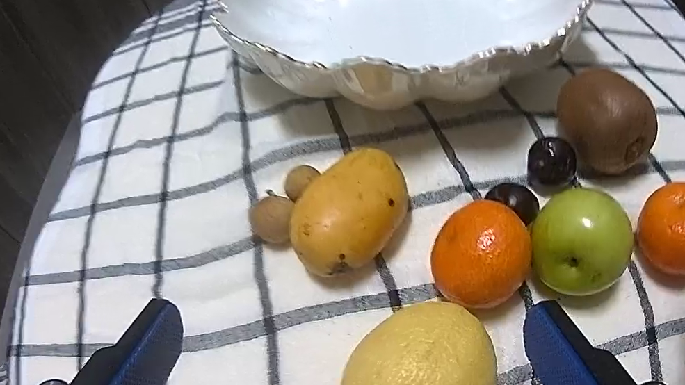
How broad is the mango in centimetres?
6.4cm.

how far is it the mango near (x=350, y=210) to the lemon near (x=420, y=377)
Give it in centimetres.
8.6cm.

What distance is the green apple from the camera at in centimetres?
15.4cm.

the depth at the kiwi near (x=606, y=117) in centimetres?
19.1cm.

